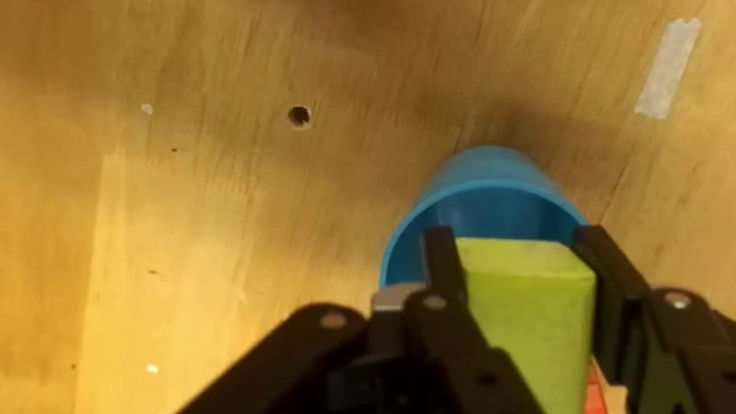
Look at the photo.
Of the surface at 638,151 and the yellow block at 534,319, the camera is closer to the yellow block at 534,319.
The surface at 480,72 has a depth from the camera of 0.292 m.
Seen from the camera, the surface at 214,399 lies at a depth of 0.098 m.
